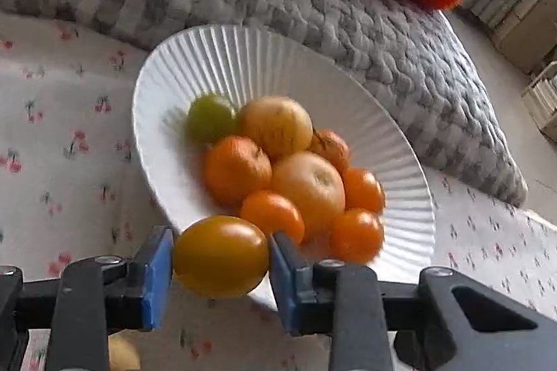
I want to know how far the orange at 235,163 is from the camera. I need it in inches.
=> Roughly 10.1 in.
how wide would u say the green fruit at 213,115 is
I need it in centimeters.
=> Roughly 2.8 cm.
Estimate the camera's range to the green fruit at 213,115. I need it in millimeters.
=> Roughly 273 mm.
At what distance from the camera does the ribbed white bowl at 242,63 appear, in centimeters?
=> Roughly 33.4 cm.
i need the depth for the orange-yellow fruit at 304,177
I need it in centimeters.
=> Roughly 26.7 cm.
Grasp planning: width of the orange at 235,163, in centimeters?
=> Roughly 3.6 cm.
